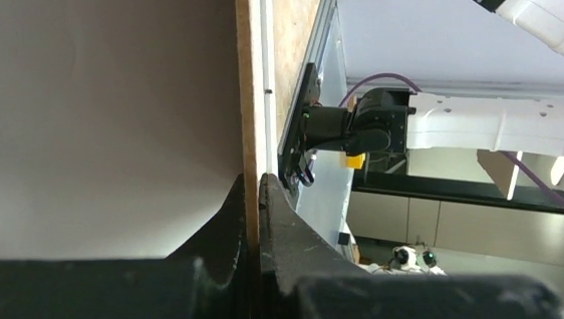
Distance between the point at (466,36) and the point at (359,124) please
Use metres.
~0.398 m
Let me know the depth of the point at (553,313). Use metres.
~0.033 m
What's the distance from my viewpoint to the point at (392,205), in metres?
~4.531 m
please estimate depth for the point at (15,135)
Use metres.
~0.173 m
